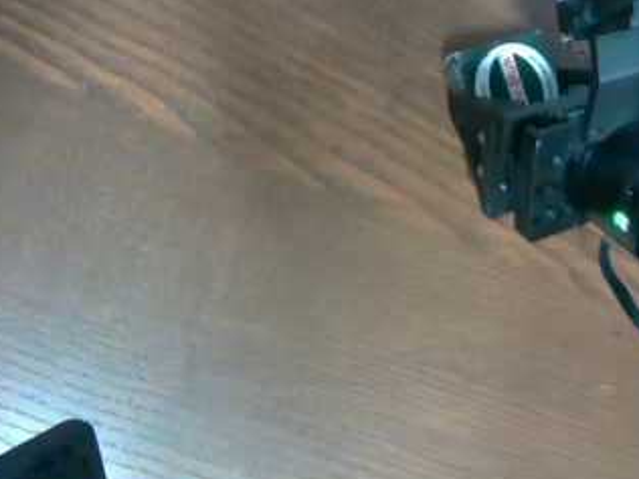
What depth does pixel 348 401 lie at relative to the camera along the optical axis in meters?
0.376

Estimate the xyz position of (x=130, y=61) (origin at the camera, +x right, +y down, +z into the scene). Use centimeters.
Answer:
(-9.9, -9.5, 36.6)

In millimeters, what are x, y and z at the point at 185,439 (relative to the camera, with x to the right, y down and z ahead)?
(-69, 105, 358)

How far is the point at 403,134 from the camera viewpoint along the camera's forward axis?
15.46 inches

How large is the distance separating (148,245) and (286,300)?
78mm

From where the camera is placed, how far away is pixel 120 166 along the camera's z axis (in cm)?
36.1

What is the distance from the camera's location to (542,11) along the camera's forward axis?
1.372 feet

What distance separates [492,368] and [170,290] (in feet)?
0.634

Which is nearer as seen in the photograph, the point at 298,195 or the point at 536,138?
the point at 536,138

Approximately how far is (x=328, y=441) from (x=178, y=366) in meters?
0.092

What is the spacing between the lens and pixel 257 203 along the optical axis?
1.225 feet

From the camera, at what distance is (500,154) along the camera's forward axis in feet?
1.062

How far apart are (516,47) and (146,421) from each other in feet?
0.968

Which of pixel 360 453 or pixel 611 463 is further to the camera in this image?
pixel 611 463

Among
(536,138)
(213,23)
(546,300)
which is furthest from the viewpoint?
(546,300)

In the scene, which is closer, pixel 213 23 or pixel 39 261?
pixel 39 261

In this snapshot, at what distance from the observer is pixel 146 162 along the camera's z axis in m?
0.364

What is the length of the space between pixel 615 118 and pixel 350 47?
0.164m

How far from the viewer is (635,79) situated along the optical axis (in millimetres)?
288

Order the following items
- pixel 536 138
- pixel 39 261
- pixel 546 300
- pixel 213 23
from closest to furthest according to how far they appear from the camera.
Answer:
pixel 536 138
pixel 39 261
pixel 213 23
pixel 546 300

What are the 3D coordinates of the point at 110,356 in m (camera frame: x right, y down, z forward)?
(-0.105, 0.060, 0.354)

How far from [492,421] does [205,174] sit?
22.2 cm

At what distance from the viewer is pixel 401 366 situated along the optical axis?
382 millimetres
